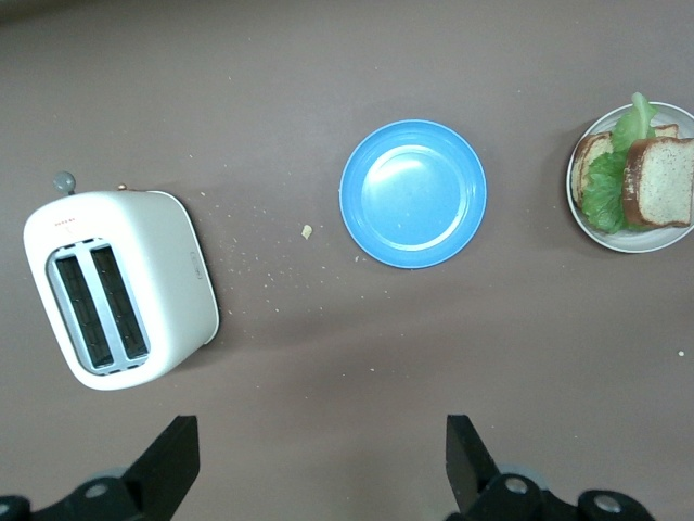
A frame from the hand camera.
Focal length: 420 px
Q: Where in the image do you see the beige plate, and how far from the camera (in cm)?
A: (621,241), 58.0 cm
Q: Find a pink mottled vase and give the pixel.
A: I don't see any pink mottled vase in this image.
